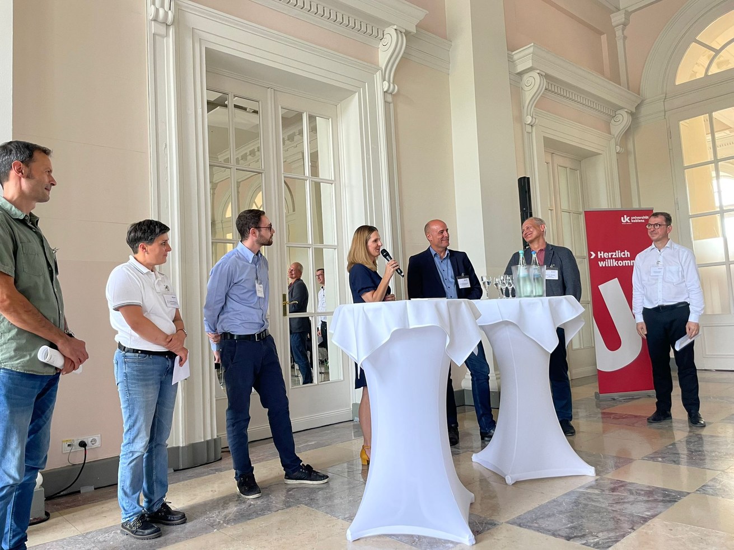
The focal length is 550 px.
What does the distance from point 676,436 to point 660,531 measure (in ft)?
5.72

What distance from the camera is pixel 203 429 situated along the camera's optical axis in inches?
137

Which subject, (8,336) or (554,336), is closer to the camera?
(8,336)

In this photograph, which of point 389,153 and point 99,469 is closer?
point 99,469

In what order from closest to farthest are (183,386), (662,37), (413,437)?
(413,437) < (183,386) < (662,37)

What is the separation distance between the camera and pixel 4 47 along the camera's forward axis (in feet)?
9.09

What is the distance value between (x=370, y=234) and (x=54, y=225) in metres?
1.75

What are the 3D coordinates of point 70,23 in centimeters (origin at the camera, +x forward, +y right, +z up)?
(321, -173, 147)

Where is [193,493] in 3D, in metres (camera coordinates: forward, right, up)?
(2.89, -0.91, -1.16)

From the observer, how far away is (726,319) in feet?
22.1

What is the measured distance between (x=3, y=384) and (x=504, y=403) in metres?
2.29

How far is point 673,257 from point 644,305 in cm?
42

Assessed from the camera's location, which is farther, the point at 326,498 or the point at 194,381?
the point at 194,381

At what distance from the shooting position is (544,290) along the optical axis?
3158 mm

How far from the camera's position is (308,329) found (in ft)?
14.6

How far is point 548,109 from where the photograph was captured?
21.6 feet

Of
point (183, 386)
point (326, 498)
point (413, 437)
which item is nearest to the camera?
point (413, 437)

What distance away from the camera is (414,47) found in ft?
17.0

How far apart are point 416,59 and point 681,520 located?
4369 mm

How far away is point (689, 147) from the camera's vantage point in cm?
728

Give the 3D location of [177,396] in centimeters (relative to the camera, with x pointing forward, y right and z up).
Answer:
(344, -119, -77)

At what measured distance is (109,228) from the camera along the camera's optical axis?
10.5 ft

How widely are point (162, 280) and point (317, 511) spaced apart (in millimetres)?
1281
